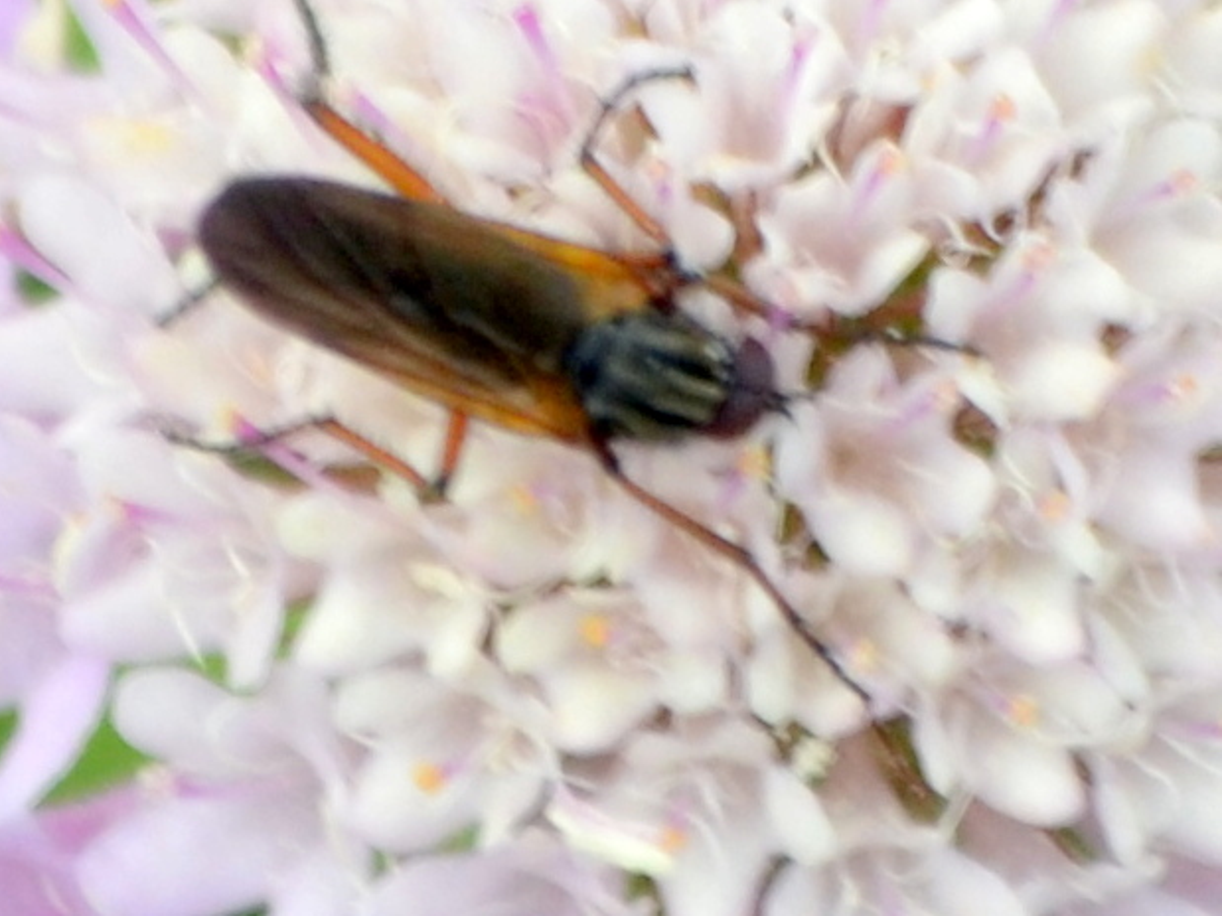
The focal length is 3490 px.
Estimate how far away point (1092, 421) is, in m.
0.056
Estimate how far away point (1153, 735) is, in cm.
5.7
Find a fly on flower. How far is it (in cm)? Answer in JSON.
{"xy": [494, 310], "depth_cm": 5.4}
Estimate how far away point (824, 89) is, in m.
0.056
